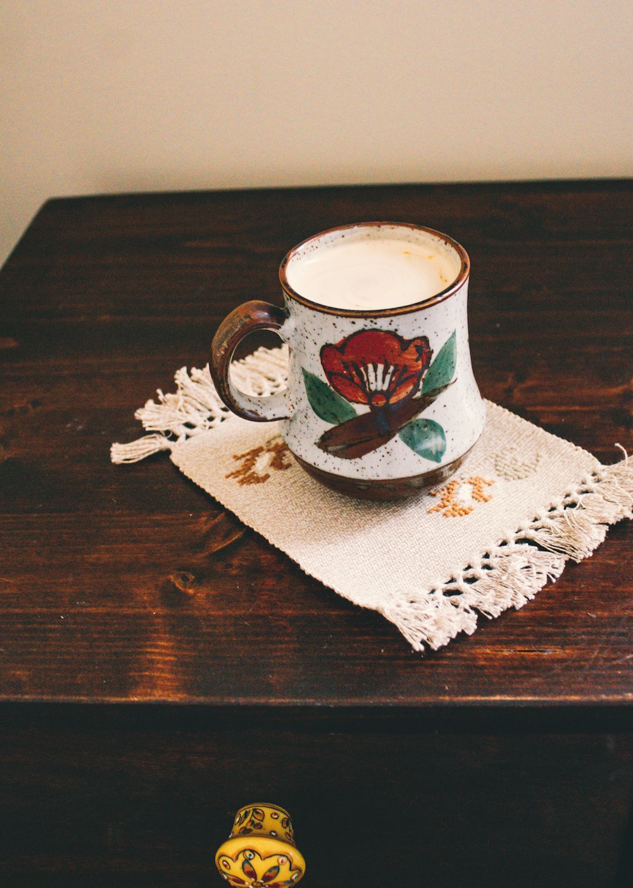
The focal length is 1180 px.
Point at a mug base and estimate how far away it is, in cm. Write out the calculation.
Position in the image: (383, 485)
Edges: (309, 474), (458, 467)
Size in the image = sqrt((458 - 309)^2 + (474 - 467)^2) = 149 px
Actual size ≈ 6.7 cm
Distance = focal length * actual size / size in the image = 1180 * 6.7 / 149 = 53.1 cm
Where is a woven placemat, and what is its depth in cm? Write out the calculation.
Position in the image: (402, 538)
Edges: (114, 446), (590, 552)
Size in the image = sqrt((590 - 114)^2 + (552 - 446)^2) = 488 px
Actual size ≈ 22.6 cm
Distance = focal length * actual size / size in the image = 1180 * 22.6 / 488 = 54.6 cm
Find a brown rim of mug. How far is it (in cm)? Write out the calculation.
Position in the image: (378, 311)
Edges: (279, 279), (469, 266)
Size in the image = sqrt((469 - 279)^2 + (279 - 266)^2) = 190 px
Actual size ≈ 8.0 cm
Distance = focal length * actual size / size in the image = 1180 * 8.0 / 190 = 49.7 cm
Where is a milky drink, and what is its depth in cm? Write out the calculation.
Position in the image: (375, 269)
Edges: (288, 276), (460, 262)
Size in the image = sqrt((460 - 288)^2 + (276 - 262)^2) = 173 px
Actual size ≈ 7.9 cm
Distance = focal length * actual size / size in the image = 1180 * 7.9 / 173 = 53.9 cm
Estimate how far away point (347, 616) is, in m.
0.51
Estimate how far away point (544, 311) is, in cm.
69.3
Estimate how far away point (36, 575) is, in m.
0.54
